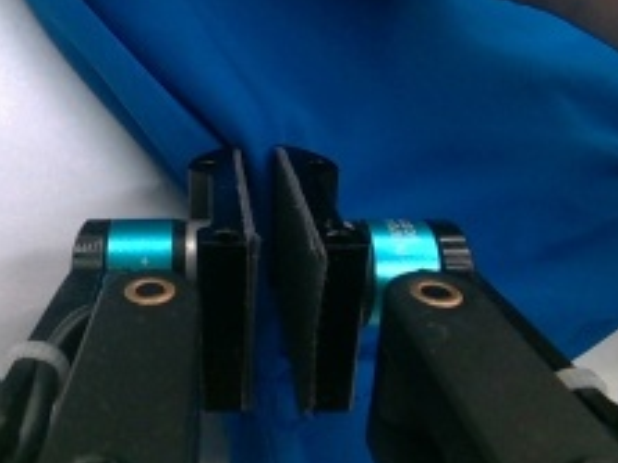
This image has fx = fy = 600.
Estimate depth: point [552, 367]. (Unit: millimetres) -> 72mm
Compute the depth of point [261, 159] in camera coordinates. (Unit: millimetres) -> 107mm
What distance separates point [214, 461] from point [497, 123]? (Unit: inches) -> 5in
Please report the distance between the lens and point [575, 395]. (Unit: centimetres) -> 7cm
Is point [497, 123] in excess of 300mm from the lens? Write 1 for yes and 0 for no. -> 0
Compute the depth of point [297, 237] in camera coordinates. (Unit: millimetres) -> 89mm
